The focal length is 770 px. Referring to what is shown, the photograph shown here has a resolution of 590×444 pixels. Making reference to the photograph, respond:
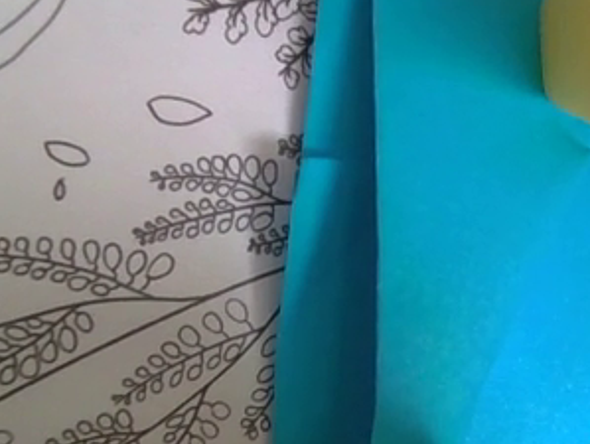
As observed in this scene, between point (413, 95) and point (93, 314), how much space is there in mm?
48

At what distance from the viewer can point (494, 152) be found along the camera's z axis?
10.6 cm

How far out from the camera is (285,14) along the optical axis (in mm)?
99

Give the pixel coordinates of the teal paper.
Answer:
[466, 249]

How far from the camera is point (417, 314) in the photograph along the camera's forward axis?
0.10 m

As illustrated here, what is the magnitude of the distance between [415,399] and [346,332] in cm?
1.4

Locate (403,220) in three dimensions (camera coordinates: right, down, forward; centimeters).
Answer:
(1.5, 0.0, 10.4)

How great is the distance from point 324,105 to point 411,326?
32mm

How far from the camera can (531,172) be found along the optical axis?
108 mm

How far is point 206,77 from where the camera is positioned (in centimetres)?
9.5

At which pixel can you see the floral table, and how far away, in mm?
[14,308], 87 mm

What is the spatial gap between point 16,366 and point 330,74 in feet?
0.16

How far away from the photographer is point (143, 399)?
0.09 metres

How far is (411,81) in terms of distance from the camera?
0.10 metres

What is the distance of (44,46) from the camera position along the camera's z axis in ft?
0.29

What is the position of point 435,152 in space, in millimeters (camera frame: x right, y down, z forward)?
(19, -9, 104)
